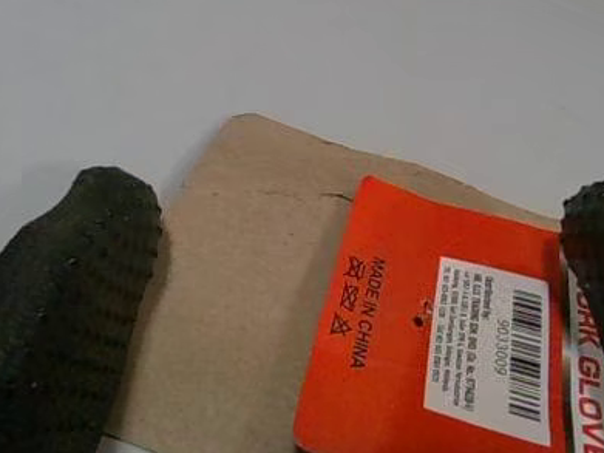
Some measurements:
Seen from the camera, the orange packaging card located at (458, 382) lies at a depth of 0.095 metres.
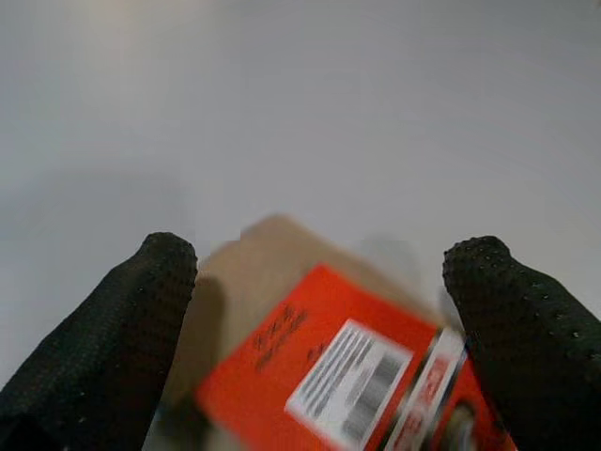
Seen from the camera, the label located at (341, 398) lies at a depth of 0.089 metres.
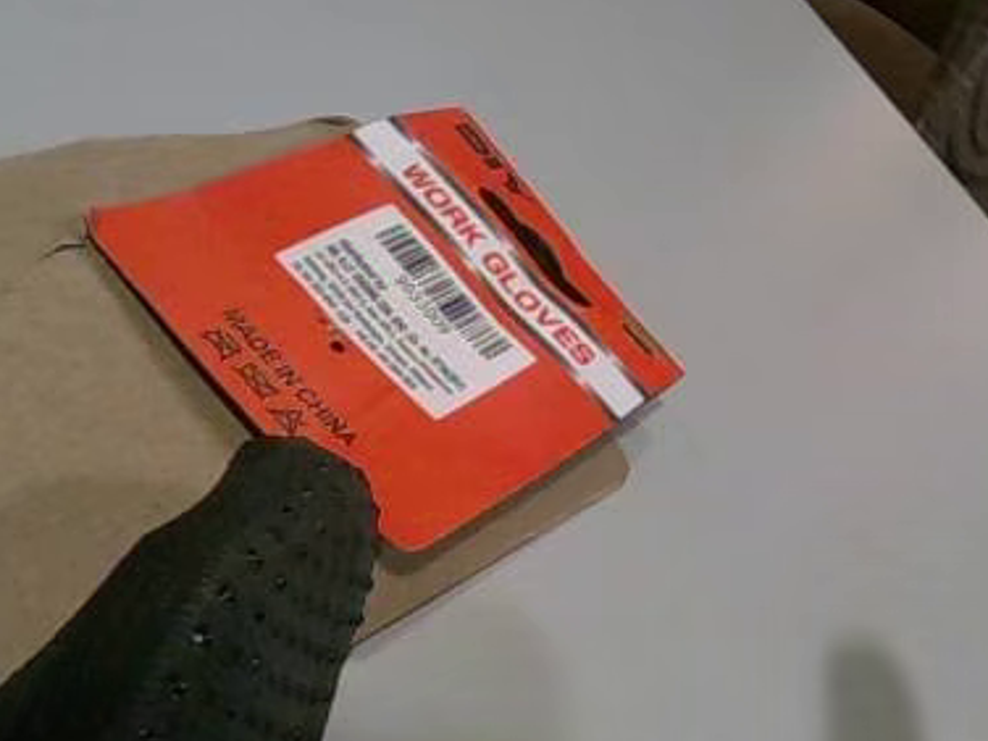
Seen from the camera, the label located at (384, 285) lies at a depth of 0.152 metres.
